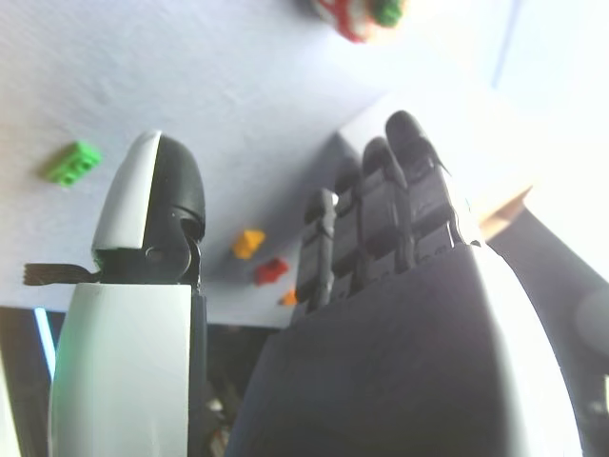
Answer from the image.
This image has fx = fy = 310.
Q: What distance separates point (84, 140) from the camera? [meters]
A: 0.207 meters.
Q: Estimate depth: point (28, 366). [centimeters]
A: 46.7 centimeters.
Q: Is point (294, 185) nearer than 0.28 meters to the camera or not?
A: No.
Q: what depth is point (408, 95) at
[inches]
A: 13.2 inches.
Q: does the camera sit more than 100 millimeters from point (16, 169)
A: Yes.
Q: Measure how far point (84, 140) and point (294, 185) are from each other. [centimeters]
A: 21.2 centimeters.
